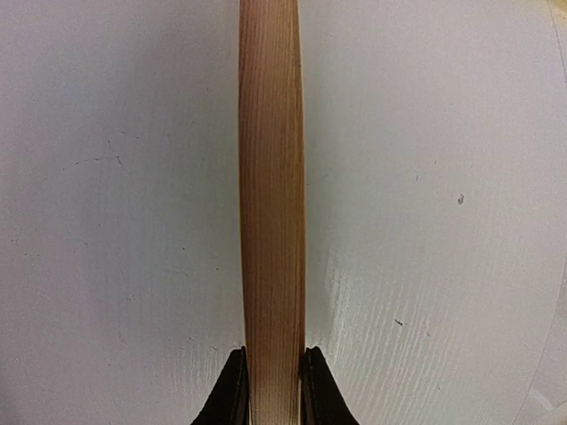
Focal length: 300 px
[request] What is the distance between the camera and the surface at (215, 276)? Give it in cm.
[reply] 11.4 cm
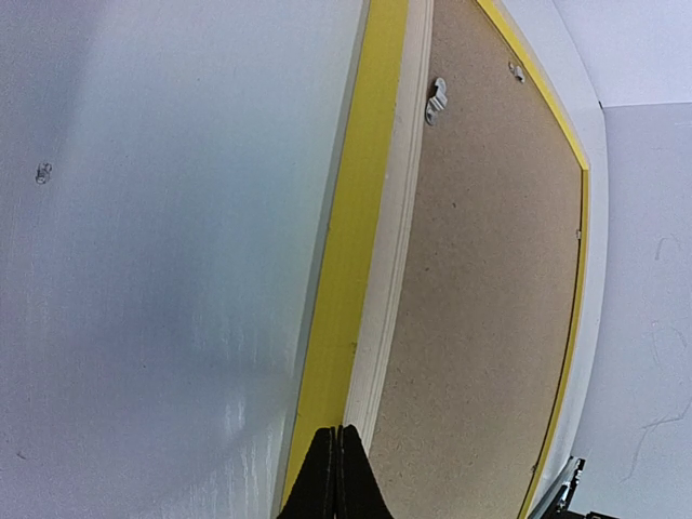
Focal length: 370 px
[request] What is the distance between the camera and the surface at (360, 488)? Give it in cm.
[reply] 6.3 cm
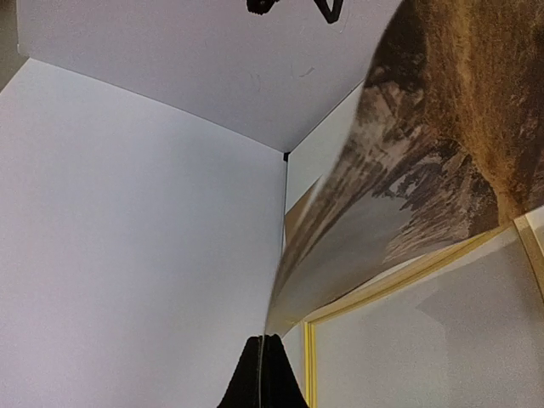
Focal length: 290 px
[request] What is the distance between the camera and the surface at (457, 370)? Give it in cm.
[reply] 24.3 cm
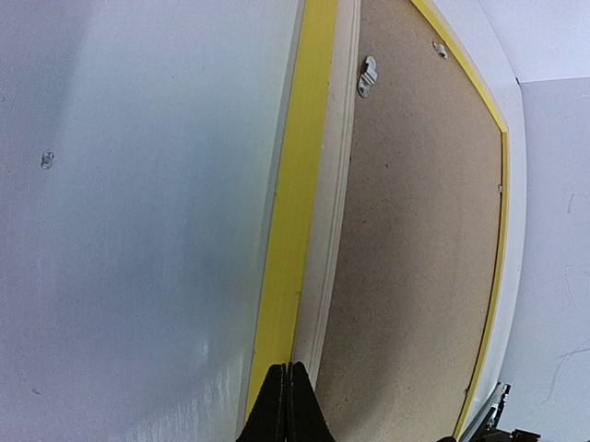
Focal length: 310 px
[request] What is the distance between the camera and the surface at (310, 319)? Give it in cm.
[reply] 11.0 cm
